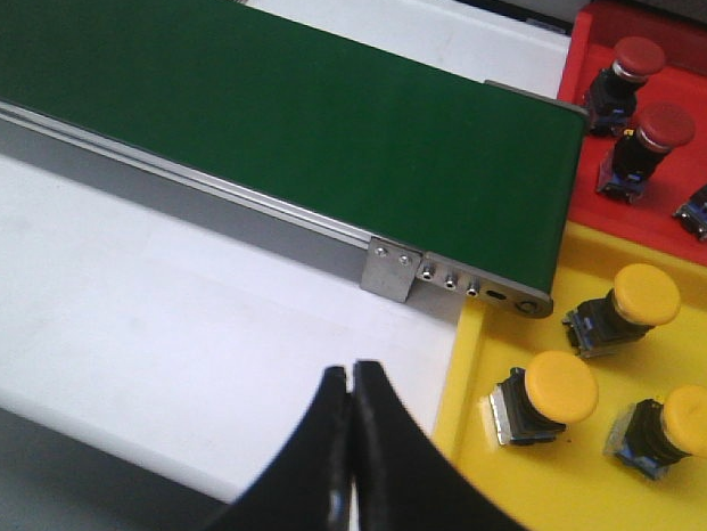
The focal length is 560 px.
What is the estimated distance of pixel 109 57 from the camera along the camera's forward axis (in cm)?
38.5

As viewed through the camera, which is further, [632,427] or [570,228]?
[570,228]

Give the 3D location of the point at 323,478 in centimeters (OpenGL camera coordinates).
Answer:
(-0.4, -2.8, -7.6)

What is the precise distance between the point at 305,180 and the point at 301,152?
2.3 centimetres

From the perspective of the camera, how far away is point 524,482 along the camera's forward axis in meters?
0.343

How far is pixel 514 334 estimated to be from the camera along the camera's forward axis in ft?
1.268

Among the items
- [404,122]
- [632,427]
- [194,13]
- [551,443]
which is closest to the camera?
[632,427]

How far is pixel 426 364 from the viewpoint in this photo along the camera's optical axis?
1.229ft

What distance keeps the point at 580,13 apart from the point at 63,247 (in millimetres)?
480

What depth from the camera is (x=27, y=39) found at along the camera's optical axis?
0.391 metres

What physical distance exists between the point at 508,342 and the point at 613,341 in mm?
64

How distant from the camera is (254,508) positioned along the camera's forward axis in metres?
0.069

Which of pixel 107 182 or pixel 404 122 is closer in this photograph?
pixel 404 122

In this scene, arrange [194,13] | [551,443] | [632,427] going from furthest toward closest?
[194,13] > [551,443] > [632,427]

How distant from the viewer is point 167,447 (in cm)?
33.5

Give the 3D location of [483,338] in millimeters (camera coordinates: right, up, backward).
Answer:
(87, -49, -380)

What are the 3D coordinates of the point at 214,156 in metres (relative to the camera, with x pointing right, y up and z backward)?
(-0.087, 0.068, -0.351)

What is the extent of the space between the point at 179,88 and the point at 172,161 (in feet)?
0.200

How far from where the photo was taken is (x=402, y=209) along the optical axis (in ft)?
1.134

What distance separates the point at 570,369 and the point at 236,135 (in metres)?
0.243

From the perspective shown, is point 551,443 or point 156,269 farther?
point 156,269

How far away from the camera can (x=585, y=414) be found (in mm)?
290

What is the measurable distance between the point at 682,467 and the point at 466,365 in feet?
0.490
